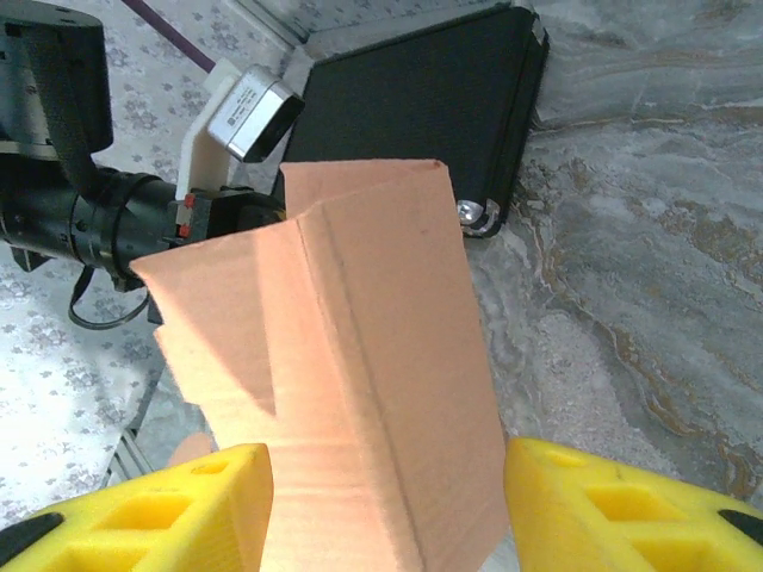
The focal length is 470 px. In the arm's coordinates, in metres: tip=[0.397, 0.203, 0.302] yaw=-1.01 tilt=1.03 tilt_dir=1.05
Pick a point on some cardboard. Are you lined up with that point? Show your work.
Cardboard: pixel (322, 334)
Where the gripper would land if lowered vertically: (407, 463)
Gap right in the image ≈ -0.005 m
Gap up in the image ≈ 0.024 m
Image right, in the arm's axes = (cos(yaw), sin(yaw)) = (cos(-1.01), sin(-1.01)) = (0.532, -0.847)
Image up, in the arm's axes = (-sin(yaw), cos(yaw)) = (0.847, 0.532)
Move = gap right * image right + gap up * image up = -0.005 * (0.532, -0.847) + 0.024 * (0.847, 0.532) = (0.018, 0.017) m
Goal = tip + move = (0.397, 0.203) + (0.018, 0.017) = (0.415, 0.220) m
Distance to move = sqrt(0.018^2 + 0.017^2) = 0.025 m
Lined up (within 0.02 m)? 0.025 >= 0.02, so no
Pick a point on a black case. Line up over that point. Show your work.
Black case: pixel (446, 92)
Where the gripper would land if lowered vertically: (407, 463)
Gap right in the image ≈ -0.085 m (measured parallel to the ground, though from here the point appears right of the landing spot)
Gap up in the image ≈ 0.326 m
Image right, in the arm's axes = (cos(yaw), sin(yaw)) = (cos(-1.01), sin(-1.01)) = (0.532, -0.847)
Image up, in the arm's axes = (-sin(yaw), cos(yaw)) = (0.847, 0.532)
Move = gap right * image right + gap up * image up = -0.085 * (0.532, -0.847) + 0.326 * (0.847, 0.532) = (0.231, 0.245) m
Goal = tip + move = (0.397, 0.203) + (0.231, 0.245) = (0.628, 0.448) m
Distance to move = sqrt(0.231^2 + 0.245^2) = 0.337 m
Lined up before the move (within 0.02 m)? 0.337 >= 0.02, so no
